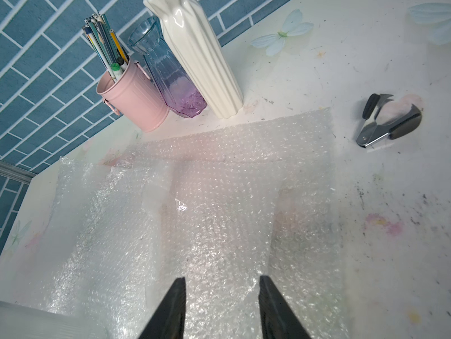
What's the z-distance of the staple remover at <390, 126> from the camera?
20.4 cm
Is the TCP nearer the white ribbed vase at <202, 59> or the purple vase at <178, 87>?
The white ribbed vase
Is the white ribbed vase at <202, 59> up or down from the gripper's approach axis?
Up
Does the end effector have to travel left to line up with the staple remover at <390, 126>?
Nope
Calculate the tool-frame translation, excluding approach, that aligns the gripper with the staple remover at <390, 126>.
Right: 18.5 cm, up: 4.1 cm
